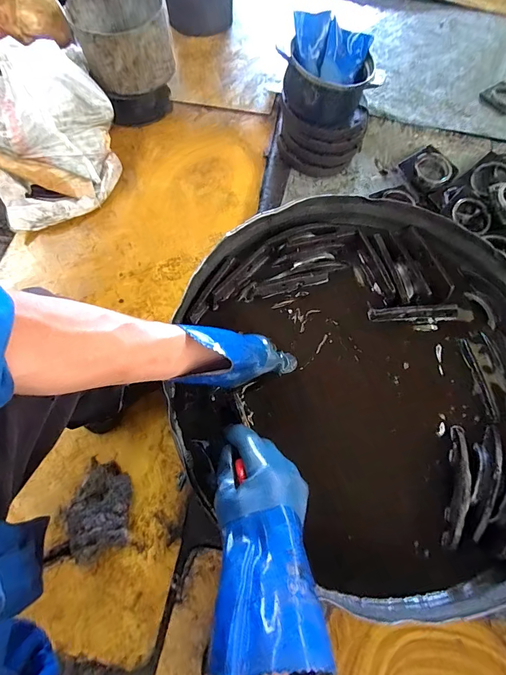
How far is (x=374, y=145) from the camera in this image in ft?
3.777

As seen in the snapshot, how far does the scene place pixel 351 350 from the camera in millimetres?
559

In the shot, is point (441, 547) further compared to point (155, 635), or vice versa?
point (155, 635)

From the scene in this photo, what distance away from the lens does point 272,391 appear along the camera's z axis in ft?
1.770

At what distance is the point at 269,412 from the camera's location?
1.732 ft

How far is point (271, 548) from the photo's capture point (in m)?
0.318

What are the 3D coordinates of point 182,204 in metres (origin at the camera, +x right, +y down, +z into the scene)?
(-0.224, -0.427, 1.112)

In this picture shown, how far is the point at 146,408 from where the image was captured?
0.875 metres

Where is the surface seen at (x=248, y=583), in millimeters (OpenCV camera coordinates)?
(-4, 204, 303)

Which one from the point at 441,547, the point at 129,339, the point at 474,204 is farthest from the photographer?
the point at 474,204

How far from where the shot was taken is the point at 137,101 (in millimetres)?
1222

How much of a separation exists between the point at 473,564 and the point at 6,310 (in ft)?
1.936

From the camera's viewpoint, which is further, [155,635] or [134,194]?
[134,194]

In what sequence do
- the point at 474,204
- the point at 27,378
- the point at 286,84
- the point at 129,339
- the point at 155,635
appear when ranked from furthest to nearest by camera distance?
the point at 474,204 > the point at 286,84 > the point at 155,635 > the point at 129,339 > the point at 27,378

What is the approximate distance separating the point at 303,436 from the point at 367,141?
1.070m

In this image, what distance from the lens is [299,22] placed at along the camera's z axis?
0.858m

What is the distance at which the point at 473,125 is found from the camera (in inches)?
48.34

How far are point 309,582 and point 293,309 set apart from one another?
37.7cm

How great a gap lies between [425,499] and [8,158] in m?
1.259

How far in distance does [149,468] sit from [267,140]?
1108 mm

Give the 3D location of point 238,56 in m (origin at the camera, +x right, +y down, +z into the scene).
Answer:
(-0.056, -1.104, 1.339)

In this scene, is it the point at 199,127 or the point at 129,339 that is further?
the point at 199,127

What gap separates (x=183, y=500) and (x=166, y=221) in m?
0.779
